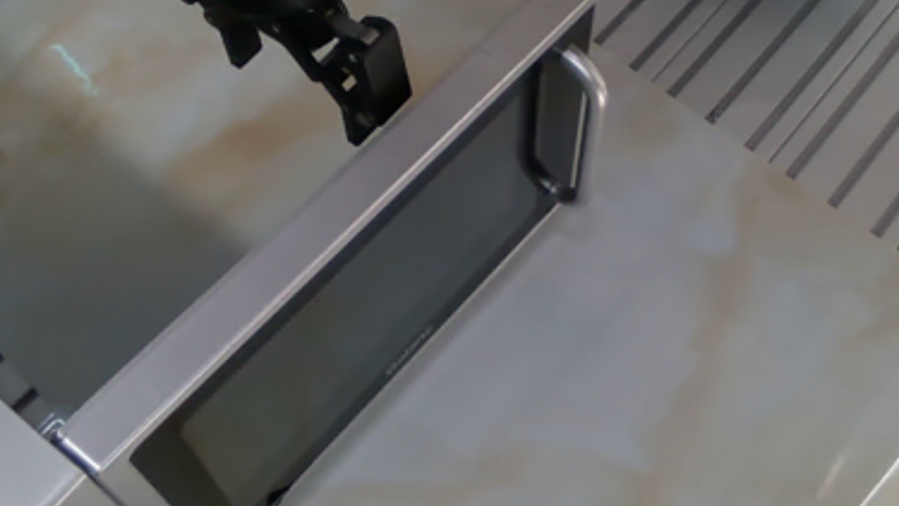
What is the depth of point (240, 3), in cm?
52.8
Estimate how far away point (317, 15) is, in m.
0.548
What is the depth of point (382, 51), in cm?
55.5
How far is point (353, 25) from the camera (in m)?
0.550
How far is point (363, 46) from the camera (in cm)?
54.4
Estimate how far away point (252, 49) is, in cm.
66.3
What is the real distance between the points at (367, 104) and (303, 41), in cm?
4.6
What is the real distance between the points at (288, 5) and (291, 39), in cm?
3.6
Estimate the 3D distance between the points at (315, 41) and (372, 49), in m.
0.036
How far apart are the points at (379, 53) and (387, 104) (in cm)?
3.8
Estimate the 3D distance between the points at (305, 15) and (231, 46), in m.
0.113
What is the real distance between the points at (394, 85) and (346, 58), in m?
0.041
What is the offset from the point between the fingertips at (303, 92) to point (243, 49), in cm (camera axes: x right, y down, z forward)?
-3.6, -2.6, 0.3
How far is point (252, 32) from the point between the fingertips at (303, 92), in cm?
4.7
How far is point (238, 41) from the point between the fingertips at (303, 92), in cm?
4.7
